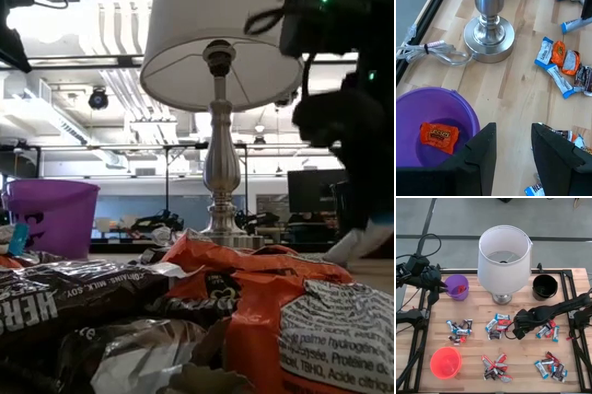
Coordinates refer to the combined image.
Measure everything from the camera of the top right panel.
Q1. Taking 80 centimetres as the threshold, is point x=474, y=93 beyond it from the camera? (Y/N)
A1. N

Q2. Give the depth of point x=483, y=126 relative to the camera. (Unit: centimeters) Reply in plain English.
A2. It's roughly 38.0 centimetres from the lens.

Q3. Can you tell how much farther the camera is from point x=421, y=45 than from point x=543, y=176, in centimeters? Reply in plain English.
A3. Roughly 31.9 centimetres farther from the camera.

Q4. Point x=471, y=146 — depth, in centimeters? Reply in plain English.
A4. I'd estimate 7.4 centimetres.

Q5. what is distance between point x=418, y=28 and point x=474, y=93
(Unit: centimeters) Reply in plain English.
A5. Estimated: 22.5 centimetres.

